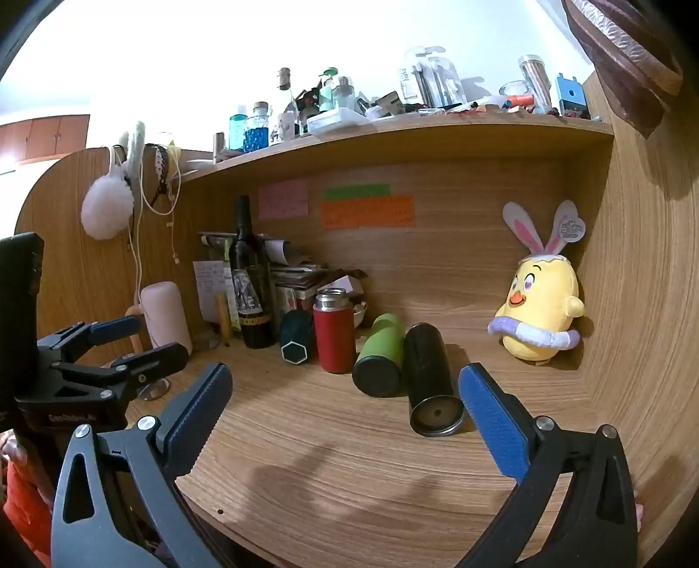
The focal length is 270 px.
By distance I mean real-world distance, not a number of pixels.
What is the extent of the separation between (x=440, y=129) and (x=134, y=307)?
1.883ft

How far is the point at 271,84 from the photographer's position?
569 millimetres

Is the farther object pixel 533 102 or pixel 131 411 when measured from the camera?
pixel 131 411

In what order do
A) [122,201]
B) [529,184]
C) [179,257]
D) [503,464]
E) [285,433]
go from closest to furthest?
[503,464], [285,433], [122,201], [529,184], [179,257]

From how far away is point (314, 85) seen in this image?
1.735ft

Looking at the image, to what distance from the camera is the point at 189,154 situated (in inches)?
20.11

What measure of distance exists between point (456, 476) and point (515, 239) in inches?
17.26

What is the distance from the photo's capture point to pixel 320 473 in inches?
9.11

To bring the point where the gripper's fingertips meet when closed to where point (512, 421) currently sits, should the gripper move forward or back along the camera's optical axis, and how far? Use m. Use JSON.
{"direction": "back", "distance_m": 0.064}

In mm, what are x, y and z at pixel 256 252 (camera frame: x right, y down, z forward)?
(-163, -72, 487)

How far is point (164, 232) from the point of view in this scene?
19.27 inches

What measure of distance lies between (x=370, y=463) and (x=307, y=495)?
0.247 ft

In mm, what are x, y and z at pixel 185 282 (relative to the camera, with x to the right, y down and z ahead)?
(-367, -21, 552)

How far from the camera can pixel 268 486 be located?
212 mm

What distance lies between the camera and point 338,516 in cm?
17.7

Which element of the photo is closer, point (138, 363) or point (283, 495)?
point (138, 363)

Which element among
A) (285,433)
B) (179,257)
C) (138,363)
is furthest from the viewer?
(179,257)

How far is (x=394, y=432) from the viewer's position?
28.5cm

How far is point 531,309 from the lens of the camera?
1.104 ft

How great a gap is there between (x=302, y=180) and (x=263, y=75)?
1.256 feet

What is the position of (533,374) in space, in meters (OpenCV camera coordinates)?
(0.306, 0.134, 0.340)

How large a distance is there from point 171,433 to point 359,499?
21.3 centimetres

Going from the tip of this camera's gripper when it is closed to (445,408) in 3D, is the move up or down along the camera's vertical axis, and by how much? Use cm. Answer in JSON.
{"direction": "down", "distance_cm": 9.4}

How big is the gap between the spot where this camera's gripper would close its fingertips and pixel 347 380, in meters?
0.295

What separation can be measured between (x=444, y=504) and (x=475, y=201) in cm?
49.6

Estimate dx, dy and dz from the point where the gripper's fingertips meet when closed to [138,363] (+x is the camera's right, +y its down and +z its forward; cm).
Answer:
(-11.9, 0.6, -1.1)

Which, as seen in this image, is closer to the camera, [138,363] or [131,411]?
[138,363]
